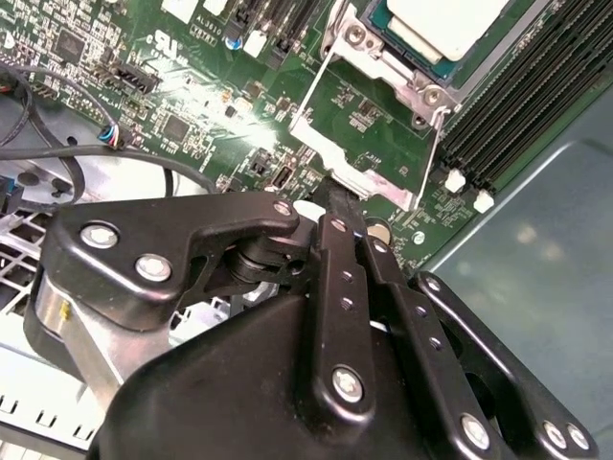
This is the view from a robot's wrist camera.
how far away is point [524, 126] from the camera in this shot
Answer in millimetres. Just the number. 189
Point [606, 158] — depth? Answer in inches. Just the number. 6.4
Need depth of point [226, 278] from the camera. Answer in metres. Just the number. 0.108
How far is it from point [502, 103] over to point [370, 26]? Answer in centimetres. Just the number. 7.5
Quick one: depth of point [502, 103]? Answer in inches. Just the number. 7.2
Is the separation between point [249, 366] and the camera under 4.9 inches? Yes.
